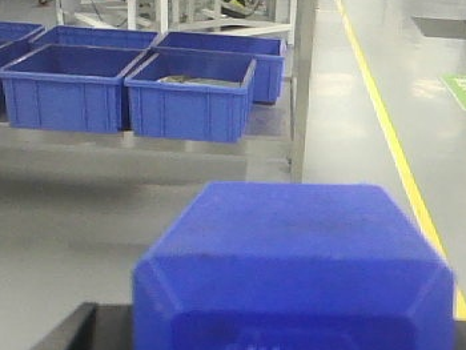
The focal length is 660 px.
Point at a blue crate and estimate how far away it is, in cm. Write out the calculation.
Pixel: (61, 87)
Endpoints: (5, 83), (124, 92)
Size in pixels = sqrt((124 - 5)^2 + (92 - 83)^2) = 119 px
Real size: about 34.2 cm
Depth = focal length * real size / size in pixels = 660 * 34.2 / 119 = 189.7 cm
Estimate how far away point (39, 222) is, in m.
2.302
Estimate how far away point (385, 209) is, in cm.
10.8
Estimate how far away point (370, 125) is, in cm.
342.2
